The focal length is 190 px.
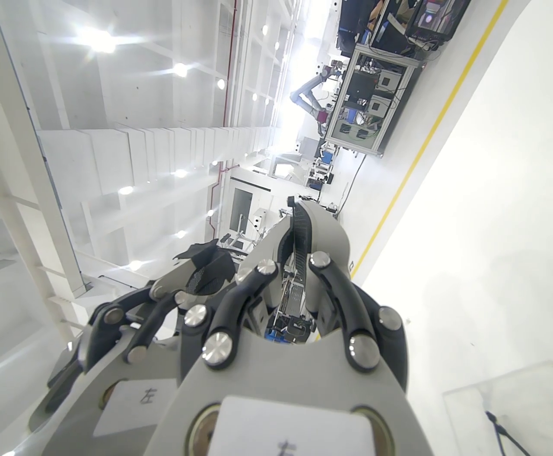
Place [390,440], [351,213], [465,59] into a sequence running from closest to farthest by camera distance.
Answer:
[390,440] → [465,59] → [351,213]

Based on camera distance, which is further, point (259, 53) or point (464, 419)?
point (259, 53)

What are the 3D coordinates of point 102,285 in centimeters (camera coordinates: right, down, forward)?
(-511.5, 193.1, 517.2)

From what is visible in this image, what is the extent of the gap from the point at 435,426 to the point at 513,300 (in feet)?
0.52

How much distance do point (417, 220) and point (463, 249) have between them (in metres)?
0.12

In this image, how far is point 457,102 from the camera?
5.031 ft

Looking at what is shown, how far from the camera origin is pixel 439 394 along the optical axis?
213mm

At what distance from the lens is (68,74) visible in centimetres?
317.5

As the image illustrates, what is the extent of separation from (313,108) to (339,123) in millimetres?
599

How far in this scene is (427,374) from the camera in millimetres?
237

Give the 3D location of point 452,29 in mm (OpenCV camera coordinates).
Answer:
(1586, -1835, 1914)

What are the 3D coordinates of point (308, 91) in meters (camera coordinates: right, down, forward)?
(0.253, -2.077, 3.257)

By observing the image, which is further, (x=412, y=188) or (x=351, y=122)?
(x=351, y=122)

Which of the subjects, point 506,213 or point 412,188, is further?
point 412,188

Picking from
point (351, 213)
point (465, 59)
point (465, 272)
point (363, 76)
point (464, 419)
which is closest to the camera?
point (464, 419)

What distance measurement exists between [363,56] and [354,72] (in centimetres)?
27.0

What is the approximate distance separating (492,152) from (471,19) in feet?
8.36

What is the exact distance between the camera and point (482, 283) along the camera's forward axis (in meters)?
0.21

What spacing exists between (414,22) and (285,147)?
6.52m

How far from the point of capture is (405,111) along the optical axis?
103.54 inches

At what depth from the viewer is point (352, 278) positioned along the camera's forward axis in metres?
2.55

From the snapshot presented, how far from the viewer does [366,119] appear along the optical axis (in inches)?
117.09

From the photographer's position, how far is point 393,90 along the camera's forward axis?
2589 millimetres
